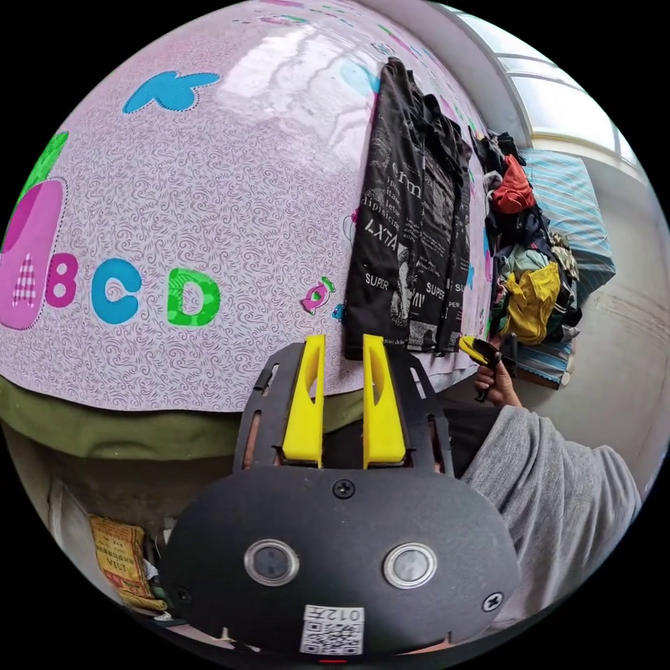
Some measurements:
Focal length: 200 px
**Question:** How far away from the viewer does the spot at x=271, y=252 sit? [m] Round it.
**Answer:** 0.14 m

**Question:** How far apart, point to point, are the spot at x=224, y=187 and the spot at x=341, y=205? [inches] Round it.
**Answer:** 4 in

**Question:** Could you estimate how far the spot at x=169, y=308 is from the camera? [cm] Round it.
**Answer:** 10 cm

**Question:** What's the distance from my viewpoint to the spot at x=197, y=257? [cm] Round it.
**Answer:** 11 cm

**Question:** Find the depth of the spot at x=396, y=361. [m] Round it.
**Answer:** 0.10 m

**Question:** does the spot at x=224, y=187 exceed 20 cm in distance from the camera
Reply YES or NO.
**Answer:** NO

